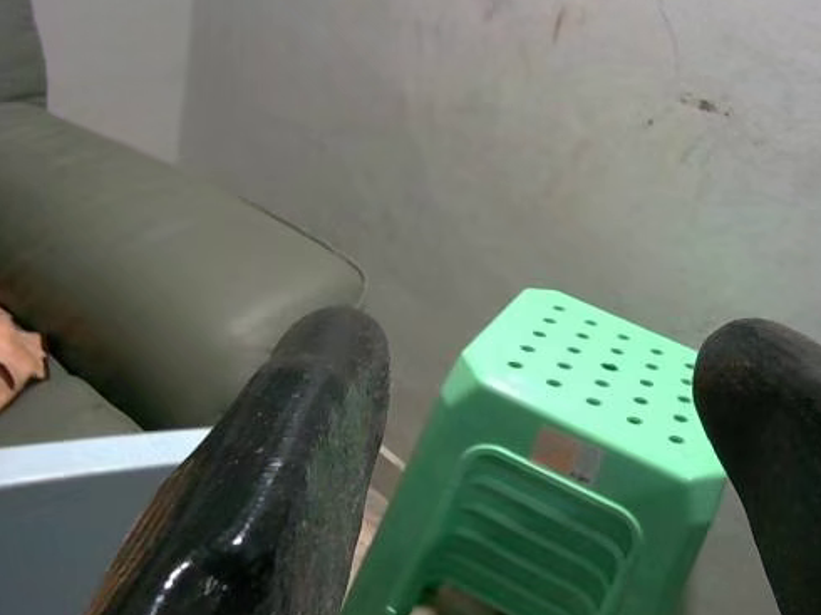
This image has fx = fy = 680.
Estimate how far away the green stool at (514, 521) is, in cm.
64.1
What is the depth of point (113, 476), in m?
0.344
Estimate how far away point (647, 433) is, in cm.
61.5
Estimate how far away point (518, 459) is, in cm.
62.1
